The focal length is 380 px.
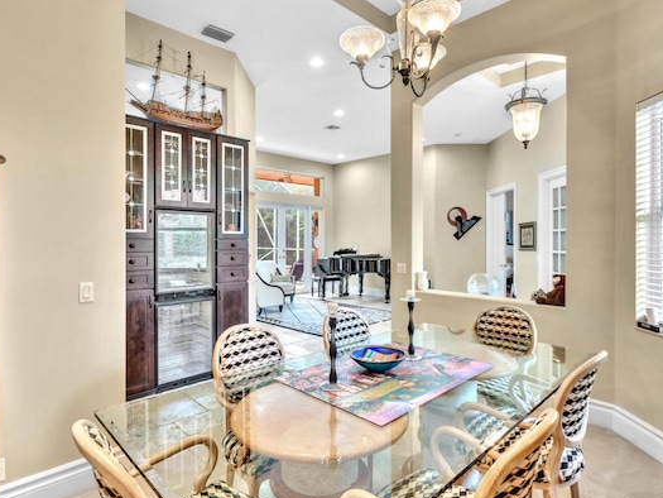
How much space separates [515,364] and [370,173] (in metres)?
8.13

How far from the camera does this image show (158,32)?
3537 millimetres

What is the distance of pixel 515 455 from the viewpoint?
93cm

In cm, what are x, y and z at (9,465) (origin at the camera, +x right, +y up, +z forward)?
(-164, -110, 194)

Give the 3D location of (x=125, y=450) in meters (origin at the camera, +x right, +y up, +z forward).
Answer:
(-0.73, -0.72, 1.36)

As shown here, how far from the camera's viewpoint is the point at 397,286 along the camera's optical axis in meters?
4.07

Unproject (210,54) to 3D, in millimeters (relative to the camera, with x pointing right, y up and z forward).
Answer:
(-1245, 1988, 3914)

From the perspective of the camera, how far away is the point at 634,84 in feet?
8.68

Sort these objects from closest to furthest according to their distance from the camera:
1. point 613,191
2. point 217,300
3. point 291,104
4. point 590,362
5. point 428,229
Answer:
point 590,362 → point 613,191 → point 217,300 → point 291,104 → point 428,229

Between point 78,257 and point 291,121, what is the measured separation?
16.8 feet

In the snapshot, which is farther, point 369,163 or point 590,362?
point 369,163

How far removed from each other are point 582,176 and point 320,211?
26.1ft

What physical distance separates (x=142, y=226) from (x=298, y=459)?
7.95ft

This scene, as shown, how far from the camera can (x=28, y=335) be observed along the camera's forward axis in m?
1.98

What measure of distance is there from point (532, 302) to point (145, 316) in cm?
322

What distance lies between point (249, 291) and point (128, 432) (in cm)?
236

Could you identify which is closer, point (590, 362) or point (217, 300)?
point (590, 362)

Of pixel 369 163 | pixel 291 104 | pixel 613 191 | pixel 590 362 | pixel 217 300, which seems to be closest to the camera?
pixel 590 362

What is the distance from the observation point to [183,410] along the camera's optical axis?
5.86 feet

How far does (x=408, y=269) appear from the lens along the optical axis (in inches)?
156

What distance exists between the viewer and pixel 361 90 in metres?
5.19

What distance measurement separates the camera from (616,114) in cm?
278

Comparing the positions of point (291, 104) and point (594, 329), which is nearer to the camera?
point (594, 329)
